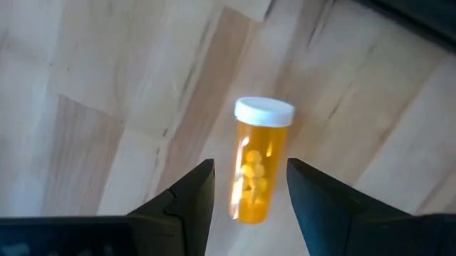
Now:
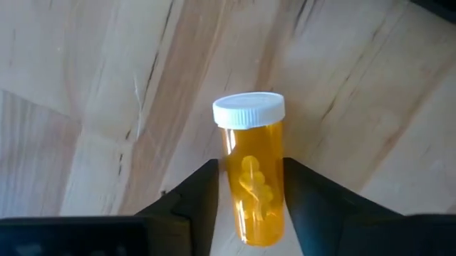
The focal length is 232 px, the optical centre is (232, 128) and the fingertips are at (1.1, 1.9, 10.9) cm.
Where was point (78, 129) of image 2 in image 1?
[122, 128]
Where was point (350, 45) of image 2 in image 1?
[352, 57]
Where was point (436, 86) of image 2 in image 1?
[419, 91]
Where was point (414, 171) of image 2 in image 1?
[402, 163]
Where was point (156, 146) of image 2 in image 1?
[189, 141]
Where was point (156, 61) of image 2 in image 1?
[192, 71]
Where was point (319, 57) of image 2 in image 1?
[327, 67]
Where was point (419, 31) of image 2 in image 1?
[406, 46]
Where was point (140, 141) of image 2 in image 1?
[176, 137]
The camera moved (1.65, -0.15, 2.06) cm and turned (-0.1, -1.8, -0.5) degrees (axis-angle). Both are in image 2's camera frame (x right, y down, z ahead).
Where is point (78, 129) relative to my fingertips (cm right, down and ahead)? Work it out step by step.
Same point in image 1: (122, 128)
Lens distortion: small
Corrected for the turn = (122, 128) rotated by (0.1, 1.8, 0.5) degrees = (131, 127)
Shift in x = 131 - 78 = 53 px
Pixels from centre = 131 - 232 = -101 px
Depth = (focal length * move right - pixels from centre * move ahead) / shift = (232 * 1.65 - (-101) * 2.06) / 53 = (382.8 - (-208.06)) / 53 = 590.86 / 53 = 11.1 cm
Right of the camera = (x - centre x) * depth / focal length = (78 - 232) * 11.1 / 232 = -7.4 cm
Down from the camera = (y - centre y) * depth / focal length = (129 - 128) * 11.1 / 232 = 0.0 cm
From the fingertips = (right, down, depth) - fingertips = (-7.4, 0.0, 11.1) - (1.1, 1.9, 10.9) = (-8.5, -1.9, 0.2) cm
Between the fingers? no
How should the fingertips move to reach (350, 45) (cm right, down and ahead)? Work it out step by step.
Same point in image 1: (352, 57)
Lens distortion: small
Corrected for the turn = (352, 57) rotated by (0.1, 1.8, 0.5) degrees = (362, 56)
Shift in x = 362 - 350 = 12 px
Pixels from centre = 362 - 232 = 130 px
Depth = (focal length * move right - pixels from centre * move ahead) / shift = (232 * 1.65 - 130 * 2.06) / 12 = (382.8 - 267.8) / 12 = 115 / 12 = 9.6 cm
Right of the camera = (x - centre x) * depth / focal length = (350 - 232) * 9.6 / 232 = 4.9 cm
Down from the camera = (y - centre y) * depth / focal length = (45 - 128) * 9.6 / 232 = -3.4 cm
From the fingertips = (right, down, depth) - fingertips = (4.9, -3.4, 9.6) - (1.1, 1.9, 10.9) = (3.8, -5.3, -1.3) cm
Between the fingers? no
